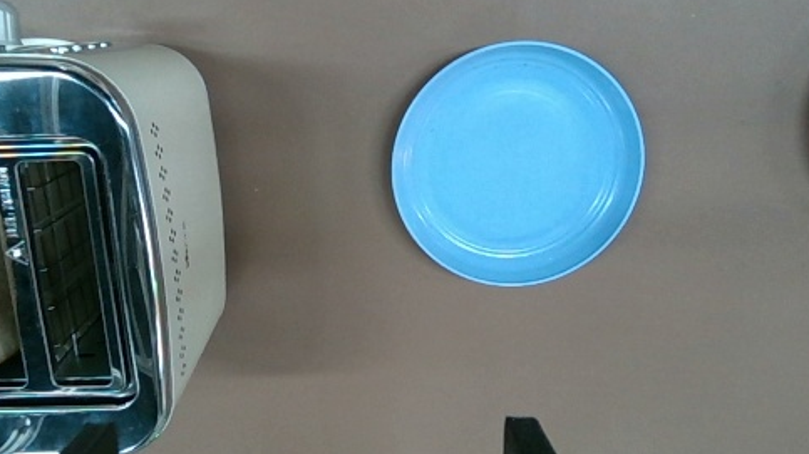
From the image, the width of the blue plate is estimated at 20.0 cm.
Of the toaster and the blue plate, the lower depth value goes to the toaster.
